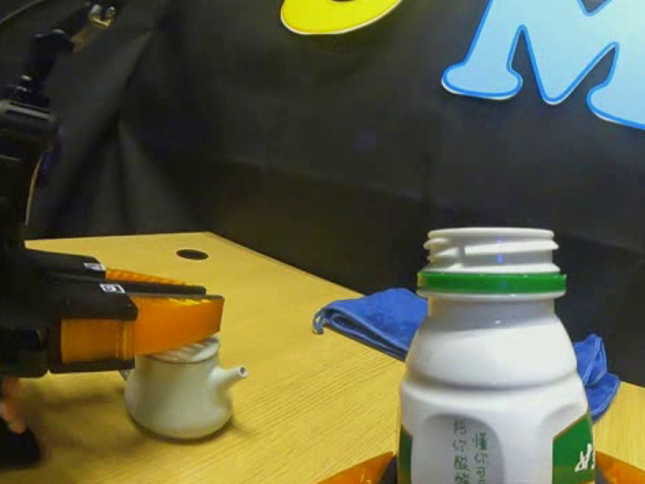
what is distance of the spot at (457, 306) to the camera Around 0.101 m
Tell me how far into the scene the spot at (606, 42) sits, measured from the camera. Around 0.455 m
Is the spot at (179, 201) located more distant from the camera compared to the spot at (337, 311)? Yes
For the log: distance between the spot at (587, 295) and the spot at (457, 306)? Around 0.510 m
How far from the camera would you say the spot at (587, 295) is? Around 0.497 m
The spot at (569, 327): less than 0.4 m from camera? No
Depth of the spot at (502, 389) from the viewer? Around 0.088 m
